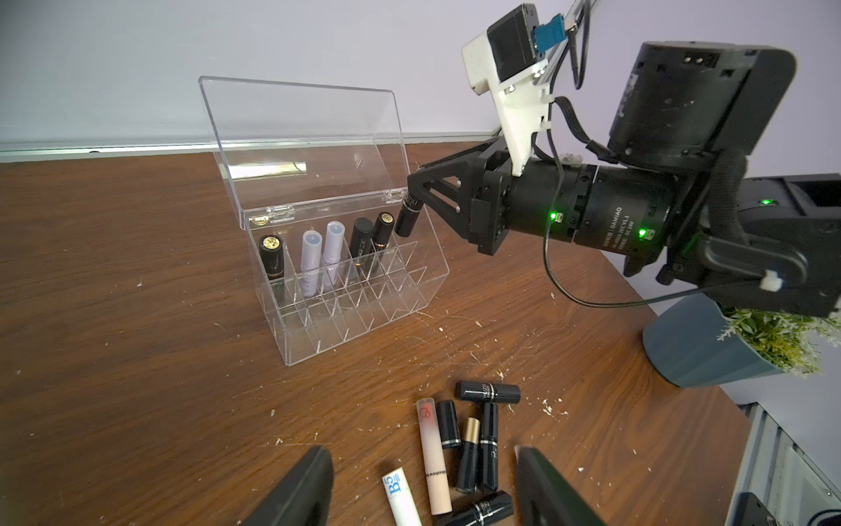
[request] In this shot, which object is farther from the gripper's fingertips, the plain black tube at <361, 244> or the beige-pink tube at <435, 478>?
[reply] the plain black tube
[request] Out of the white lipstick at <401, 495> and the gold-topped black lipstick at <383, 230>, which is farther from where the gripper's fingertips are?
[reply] the gold-topped black lipstick
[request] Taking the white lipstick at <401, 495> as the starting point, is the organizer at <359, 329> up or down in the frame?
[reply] up
